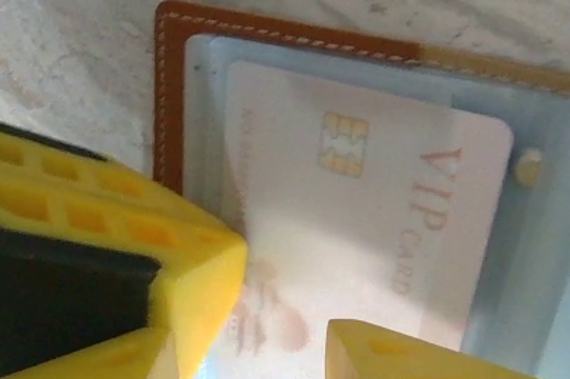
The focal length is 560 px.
Q1. Quick sanity check: is the pale credit card at pixel <388, 173> closer than 0.67 inches to the end effector tips? Yes or no?
A1. no

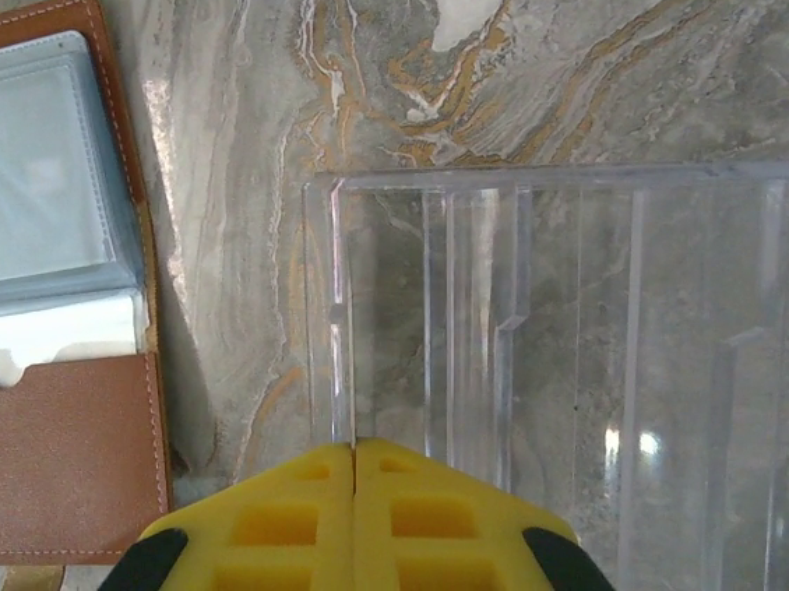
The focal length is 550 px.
Q2. Quick sanity check: is the credit cards at pixel <41, 337> closer than 9 inches to the end effector tips? Yes or no?
A2. yes

